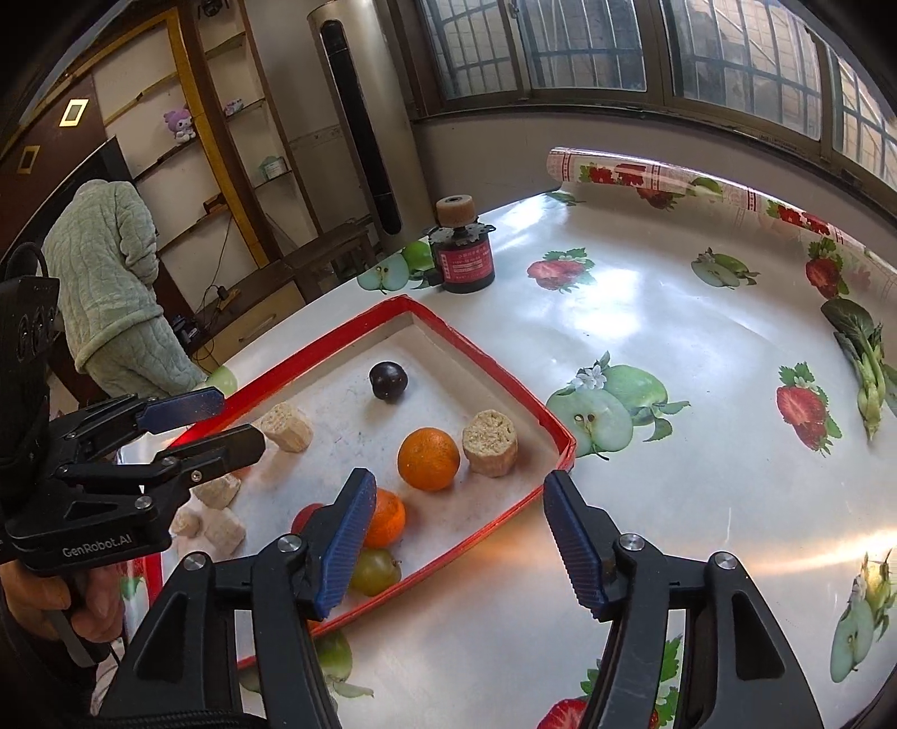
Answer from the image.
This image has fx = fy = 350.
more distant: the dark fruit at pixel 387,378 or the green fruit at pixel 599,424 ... The dark fruit
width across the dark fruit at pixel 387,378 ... 1.0 inches
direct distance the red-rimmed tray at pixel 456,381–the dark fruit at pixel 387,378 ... 1.9 inches
